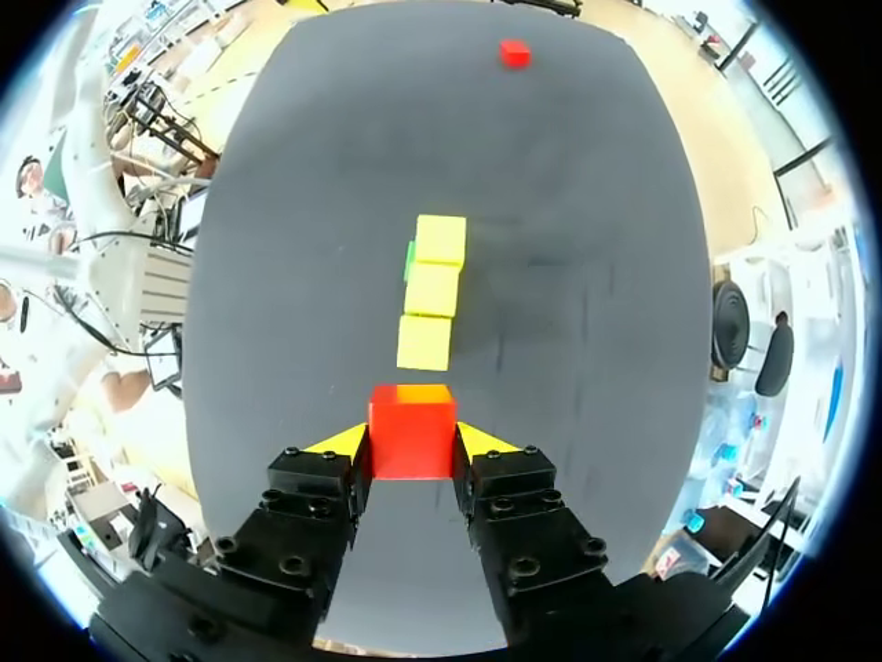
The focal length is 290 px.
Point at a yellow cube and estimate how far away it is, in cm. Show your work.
Location: (423, 337)
Endpoints: (422, 368), (426, 317)
Span in pixels = sqrt((426 - 422)**2 + (368 - 317)**2) = 51 px
Physical span ~ 3.0 cm
Depth = focal length * physical span / span in pixels = 290 * 3.0 / 51 = 17.1 cm
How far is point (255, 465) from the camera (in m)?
0.27
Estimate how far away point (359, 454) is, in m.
0.08
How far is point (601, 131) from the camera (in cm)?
25.0
